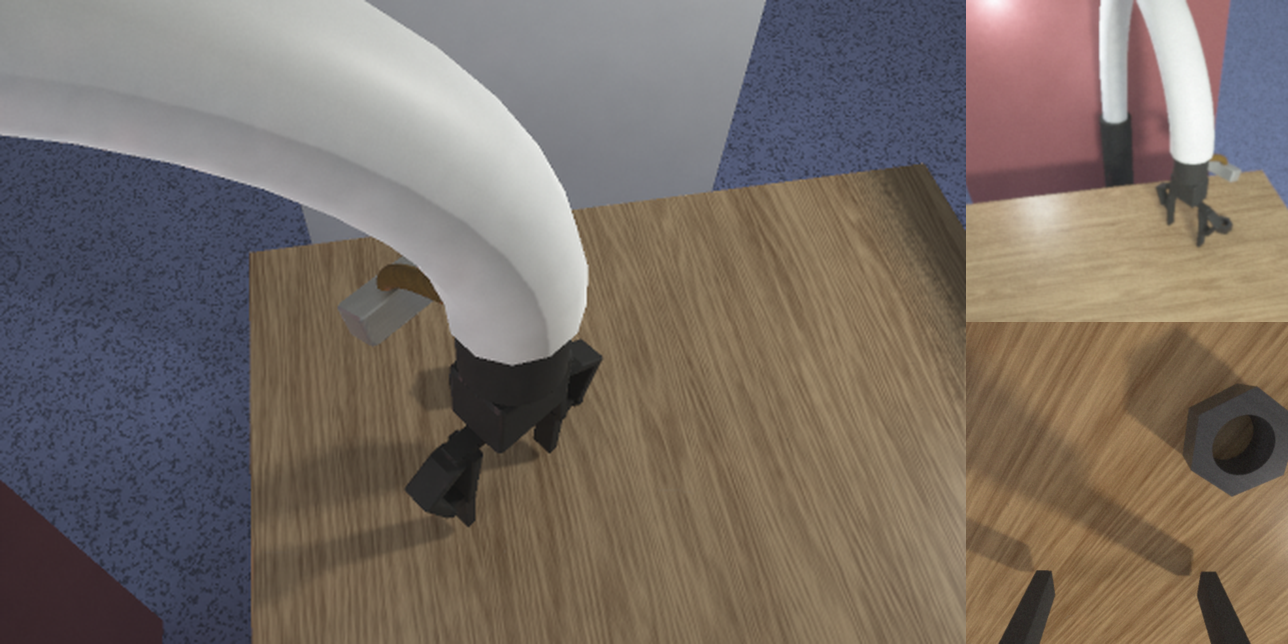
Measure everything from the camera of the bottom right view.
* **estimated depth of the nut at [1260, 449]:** 3.6 in.
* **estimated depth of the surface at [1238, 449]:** 4.0 in.
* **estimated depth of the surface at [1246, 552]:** 4.8 in.
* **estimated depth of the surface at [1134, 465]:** 4.2 in.
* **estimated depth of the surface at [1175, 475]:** 4.2 in.
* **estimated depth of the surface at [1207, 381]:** 3.6 in.
